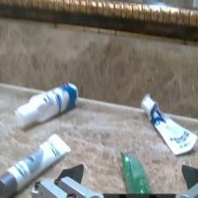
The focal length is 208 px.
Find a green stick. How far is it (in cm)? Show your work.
Pixel: (133, 173)
Edges: (122, 176), (144, 170)
Span in pixels = sqrt((144 - 122)**2 + (176 - 170)**2) = 23 px
Actual span ~ 2.9 cm
Depth = focal length * actual span / span in pixels = 208 * 2.9 / 23 = 26.2 cm
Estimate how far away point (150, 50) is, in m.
0.459
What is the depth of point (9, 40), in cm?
51.8
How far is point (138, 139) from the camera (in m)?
0.380
